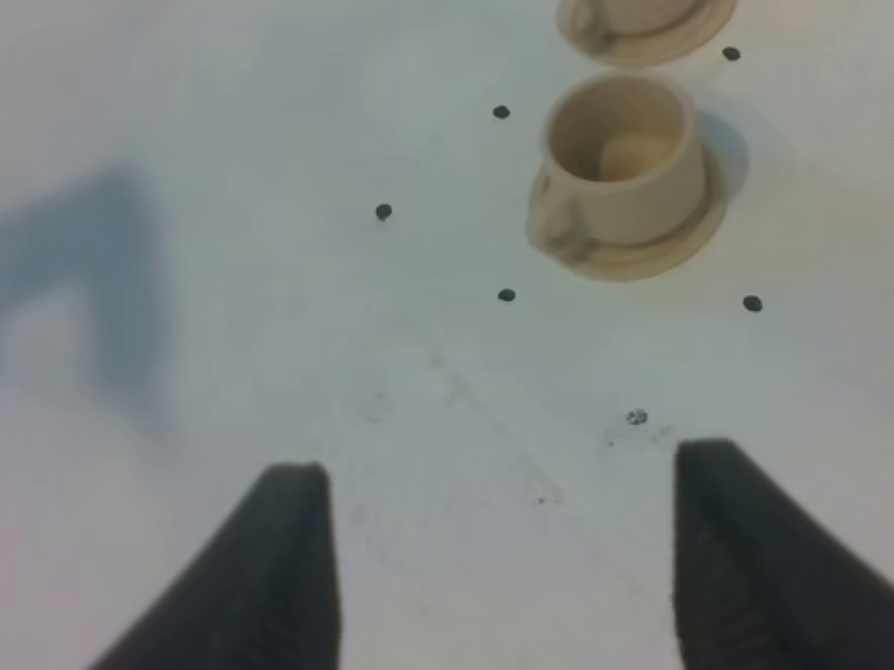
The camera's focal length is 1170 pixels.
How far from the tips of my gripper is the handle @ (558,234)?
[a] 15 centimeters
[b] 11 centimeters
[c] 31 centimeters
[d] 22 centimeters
c
